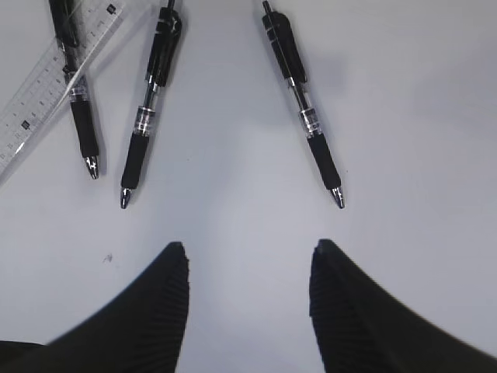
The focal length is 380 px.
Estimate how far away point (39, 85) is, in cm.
26.1
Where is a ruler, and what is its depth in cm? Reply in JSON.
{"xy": [43, 89], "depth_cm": 26.1}
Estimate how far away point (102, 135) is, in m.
0.271
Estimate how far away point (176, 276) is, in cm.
10.1
